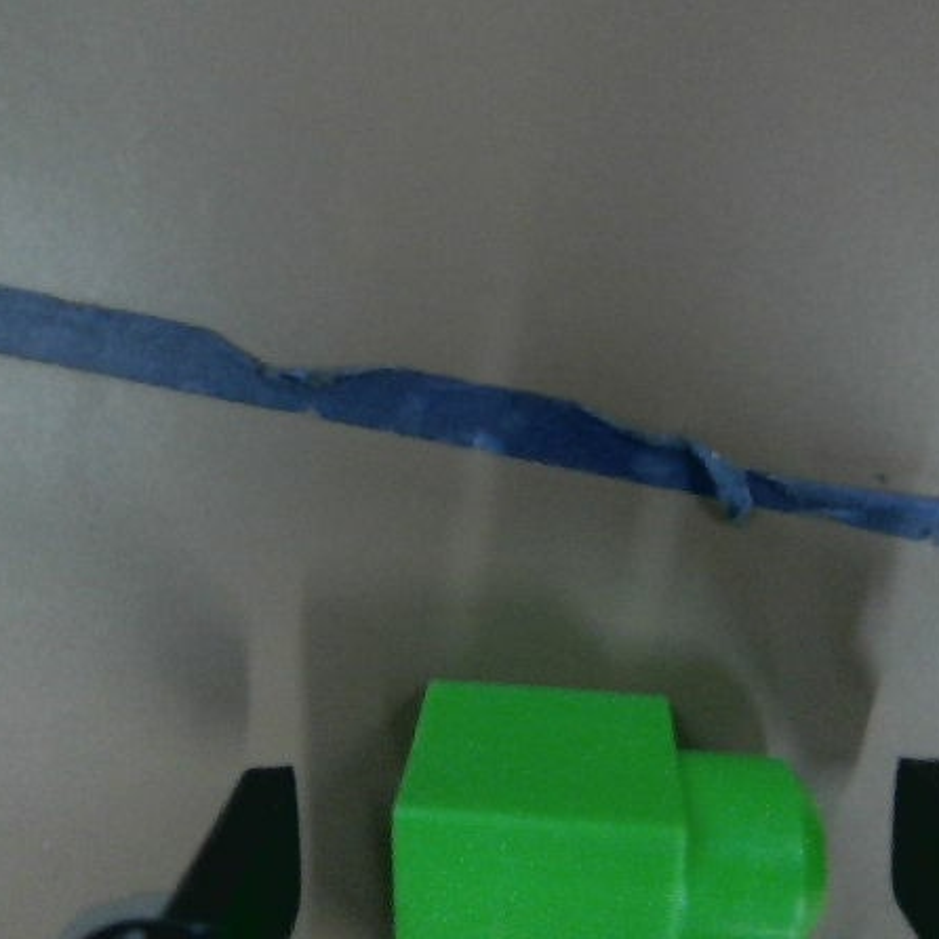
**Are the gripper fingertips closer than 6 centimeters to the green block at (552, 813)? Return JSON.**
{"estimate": true}

